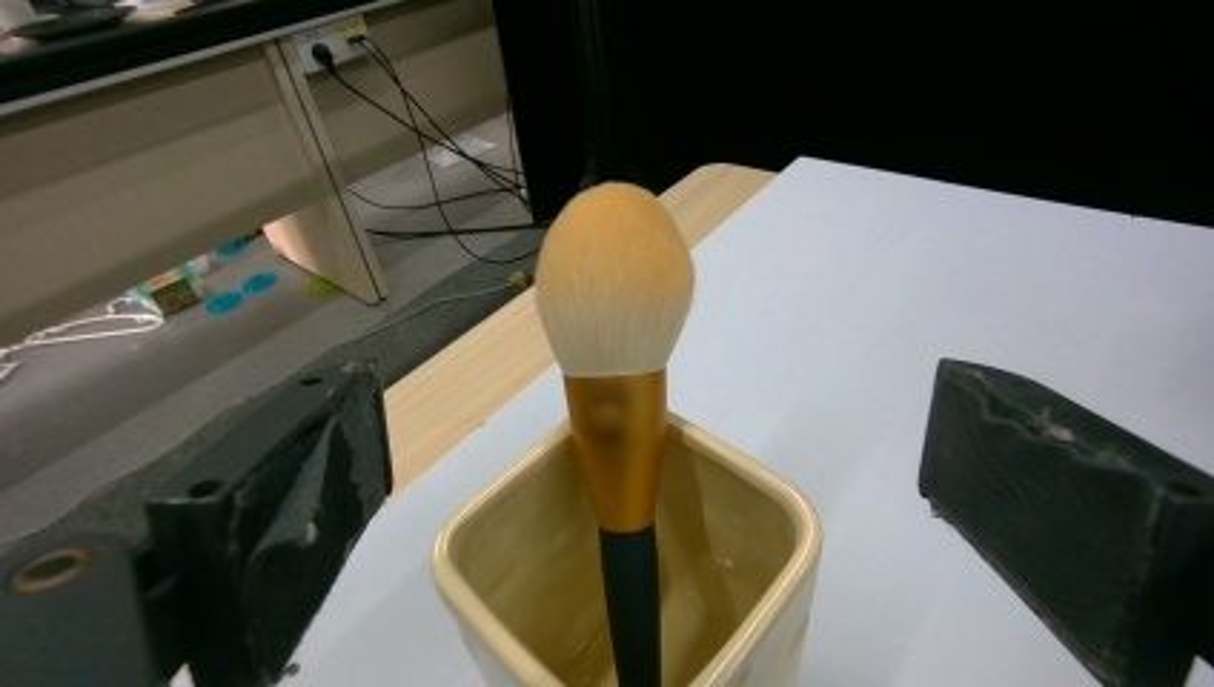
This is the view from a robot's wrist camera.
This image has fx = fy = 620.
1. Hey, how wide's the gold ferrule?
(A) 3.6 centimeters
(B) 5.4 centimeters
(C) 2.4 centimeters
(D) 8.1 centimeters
C
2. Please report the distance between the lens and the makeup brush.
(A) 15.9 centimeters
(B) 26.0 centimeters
A
